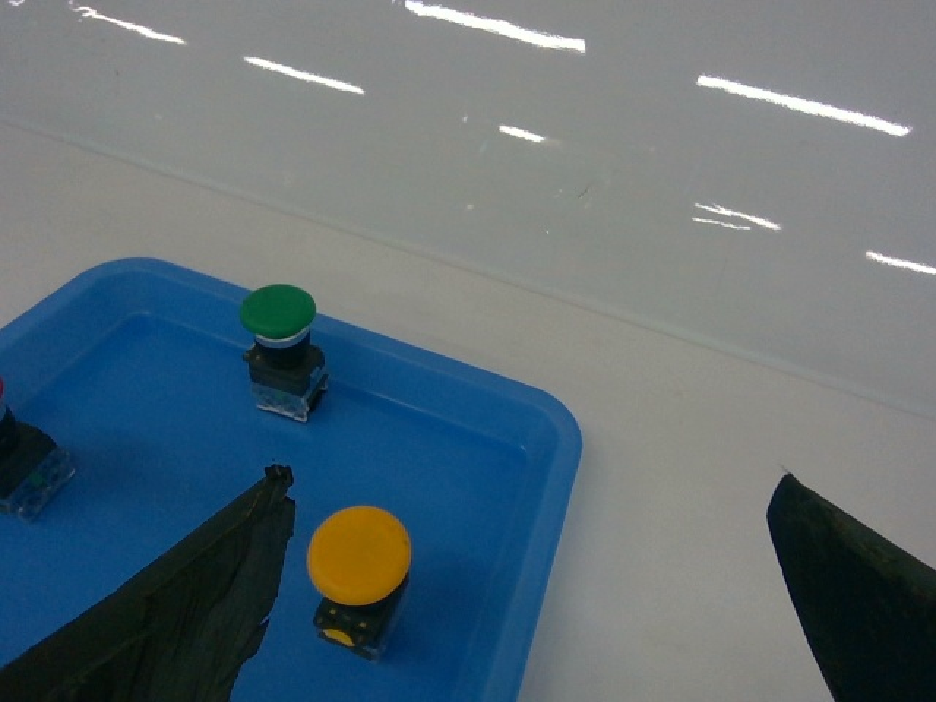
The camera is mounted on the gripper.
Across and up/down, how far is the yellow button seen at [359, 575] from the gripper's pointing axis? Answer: Shift 5.2 cm to the left and 10.0 cm down.
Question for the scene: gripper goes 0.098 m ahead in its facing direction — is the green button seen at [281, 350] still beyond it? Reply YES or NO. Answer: YES
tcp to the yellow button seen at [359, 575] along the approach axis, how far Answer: It's 6.7 cm.
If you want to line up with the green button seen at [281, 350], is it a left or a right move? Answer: From what I can see, left.
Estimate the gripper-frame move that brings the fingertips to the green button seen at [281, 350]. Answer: Using the gripper's own axes, the move from the fingertips to the green button seen at [281, 350] is 11.2 cm to the left, 7.4 cm down and 18.7 cm forward.
